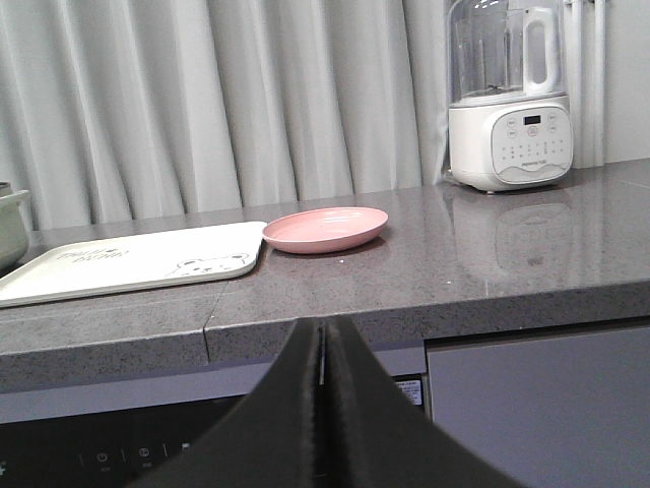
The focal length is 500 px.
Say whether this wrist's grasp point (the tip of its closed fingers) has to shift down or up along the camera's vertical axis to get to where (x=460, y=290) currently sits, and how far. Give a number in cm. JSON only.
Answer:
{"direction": "down", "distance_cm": 3.7}

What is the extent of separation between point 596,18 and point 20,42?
1197 mm

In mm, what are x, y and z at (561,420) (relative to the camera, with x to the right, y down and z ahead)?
(263, 214, 567)

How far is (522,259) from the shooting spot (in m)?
0.613

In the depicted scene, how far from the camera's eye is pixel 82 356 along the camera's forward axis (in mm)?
526

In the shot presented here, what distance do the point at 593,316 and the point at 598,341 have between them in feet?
0.113

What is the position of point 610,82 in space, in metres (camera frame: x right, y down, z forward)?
(0.615, -0.314, 1.094)

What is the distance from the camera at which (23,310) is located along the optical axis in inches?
25.41

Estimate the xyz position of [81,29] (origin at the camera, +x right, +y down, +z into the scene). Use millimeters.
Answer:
(-507, -414, 1057)

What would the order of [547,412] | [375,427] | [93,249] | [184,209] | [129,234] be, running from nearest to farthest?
[375,427] → [547,412] → [93,249] → [129,234] → [184,209]

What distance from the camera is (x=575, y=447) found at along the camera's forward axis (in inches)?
22.71

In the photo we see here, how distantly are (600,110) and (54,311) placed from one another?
109.4cm

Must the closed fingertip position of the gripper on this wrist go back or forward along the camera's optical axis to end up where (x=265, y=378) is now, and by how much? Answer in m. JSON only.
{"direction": "back", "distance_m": 0.032}

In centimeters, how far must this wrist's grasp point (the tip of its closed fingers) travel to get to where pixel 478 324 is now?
44.2

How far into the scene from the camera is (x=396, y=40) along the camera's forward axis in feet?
3.512

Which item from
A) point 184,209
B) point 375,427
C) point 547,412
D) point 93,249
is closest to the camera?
point 375,427

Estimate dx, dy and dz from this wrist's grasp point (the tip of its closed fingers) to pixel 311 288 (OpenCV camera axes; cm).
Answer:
(-1.7, 4.1, 48.1)

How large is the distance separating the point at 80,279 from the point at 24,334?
0.547 ft

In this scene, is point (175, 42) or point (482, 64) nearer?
point (482, 64)

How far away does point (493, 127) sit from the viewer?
0.905 meters

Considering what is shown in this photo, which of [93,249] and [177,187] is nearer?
[93,249]

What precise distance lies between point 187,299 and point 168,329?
3.21 inches

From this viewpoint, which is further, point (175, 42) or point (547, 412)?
point (175, 42)

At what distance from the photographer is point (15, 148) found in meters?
1.138

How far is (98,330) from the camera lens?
55.4 centimetres

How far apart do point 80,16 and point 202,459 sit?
1.200 m

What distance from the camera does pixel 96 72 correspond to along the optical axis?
1.087 metres
